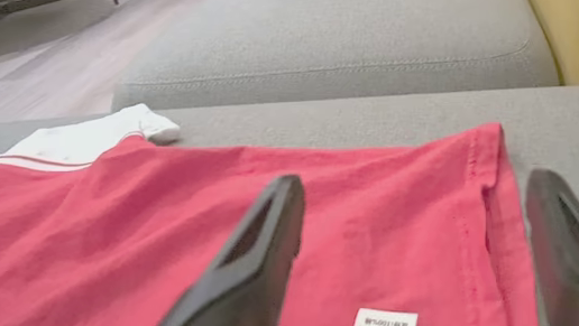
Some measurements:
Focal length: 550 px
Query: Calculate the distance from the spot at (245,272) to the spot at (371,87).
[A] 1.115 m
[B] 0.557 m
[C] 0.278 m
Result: [B]
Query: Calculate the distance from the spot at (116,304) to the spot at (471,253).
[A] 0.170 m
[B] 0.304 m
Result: [A]
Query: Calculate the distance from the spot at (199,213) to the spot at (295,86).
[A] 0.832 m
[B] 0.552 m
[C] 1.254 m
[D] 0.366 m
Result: [D]
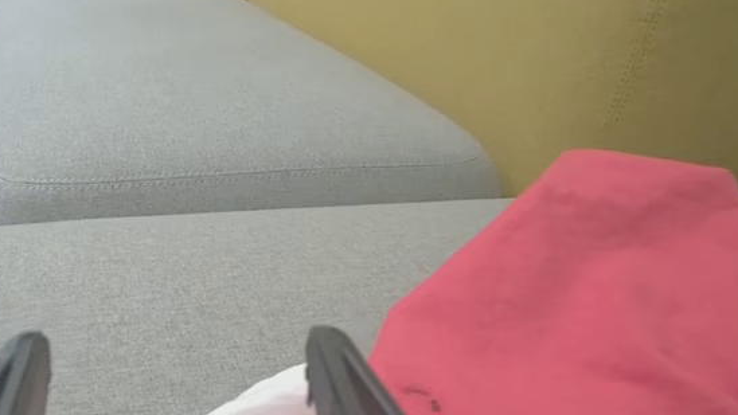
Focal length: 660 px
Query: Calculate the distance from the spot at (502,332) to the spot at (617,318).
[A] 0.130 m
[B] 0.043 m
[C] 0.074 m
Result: [B]
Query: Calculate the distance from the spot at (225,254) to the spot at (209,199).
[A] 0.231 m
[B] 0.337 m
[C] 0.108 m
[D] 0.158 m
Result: [A]
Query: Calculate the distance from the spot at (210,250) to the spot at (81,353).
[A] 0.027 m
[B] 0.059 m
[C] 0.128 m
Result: [C]
